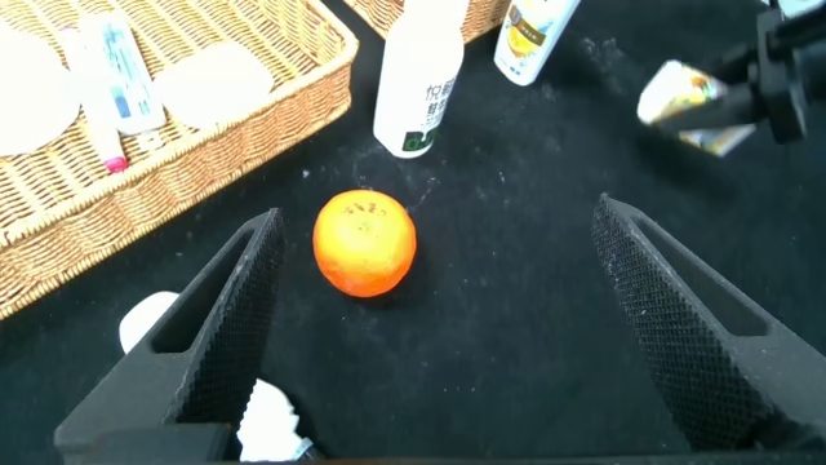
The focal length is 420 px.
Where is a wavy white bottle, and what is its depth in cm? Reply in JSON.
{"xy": [426, 44], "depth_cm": 28.7}
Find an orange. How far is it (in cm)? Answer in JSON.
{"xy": [365, 230], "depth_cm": 26.8}
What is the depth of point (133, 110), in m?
0.330
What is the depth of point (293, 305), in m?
0.307
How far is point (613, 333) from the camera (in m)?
0.338
